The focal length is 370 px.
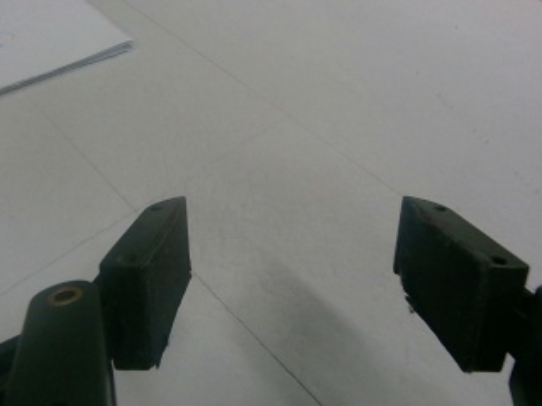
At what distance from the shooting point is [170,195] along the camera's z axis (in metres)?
0.15

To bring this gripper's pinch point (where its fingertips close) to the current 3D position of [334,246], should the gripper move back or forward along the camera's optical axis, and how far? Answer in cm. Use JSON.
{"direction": "forward", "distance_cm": 3.6}

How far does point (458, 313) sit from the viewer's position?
76 mm

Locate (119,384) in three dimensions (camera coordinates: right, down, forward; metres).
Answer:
(-0.045, 0.054, 0.108)

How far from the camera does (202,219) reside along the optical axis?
0.482ft

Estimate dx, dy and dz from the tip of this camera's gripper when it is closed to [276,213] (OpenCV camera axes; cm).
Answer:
(-0.3, -0.2, 4.1)

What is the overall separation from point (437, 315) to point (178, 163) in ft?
0.39

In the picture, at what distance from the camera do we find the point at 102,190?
0.487 feet

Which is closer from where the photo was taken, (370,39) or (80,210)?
(80,210)

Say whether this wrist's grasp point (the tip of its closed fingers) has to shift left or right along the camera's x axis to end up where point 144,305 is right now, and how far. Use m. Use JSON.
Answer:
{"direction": "left", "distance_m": 0.029}

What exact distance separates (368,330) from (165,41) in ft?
0.63

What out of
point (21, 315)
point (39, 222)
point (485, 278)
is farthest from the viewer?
point (39, 222)

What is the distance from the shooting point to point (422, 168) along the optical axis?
0.598 ft

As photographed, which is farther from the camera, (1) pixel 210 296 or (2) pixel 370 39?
(2) pixel 370 39

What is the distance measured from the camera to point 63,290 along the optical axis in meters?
0.07

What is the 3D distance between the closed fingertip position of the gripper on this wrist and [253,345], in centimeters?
4.3

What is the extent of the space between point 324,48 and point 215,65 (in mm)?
74

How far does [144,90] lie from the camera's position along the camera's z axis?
0.619 ft

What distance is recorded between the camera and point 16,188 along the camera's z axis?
0.14 m

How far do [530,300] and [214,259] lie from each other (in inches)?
3.82

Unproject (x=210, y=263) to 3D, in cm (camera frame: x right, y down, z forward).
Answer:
(-2.2, 2.2, 13.6)

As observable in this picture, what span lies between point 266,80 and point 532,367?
0.592 feet

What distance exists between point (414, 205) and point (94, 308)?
75mm

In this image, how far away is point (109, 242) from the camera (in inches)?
5.31

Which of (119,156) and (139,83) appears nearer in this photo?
(119,156)

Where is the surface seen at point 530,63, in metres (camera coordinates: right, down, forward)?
(0.181, -0.098, 0.260)

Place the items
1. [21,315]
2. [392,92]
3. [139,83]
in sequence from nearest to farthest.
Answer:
[21,315]
[139,83]
[392,92]
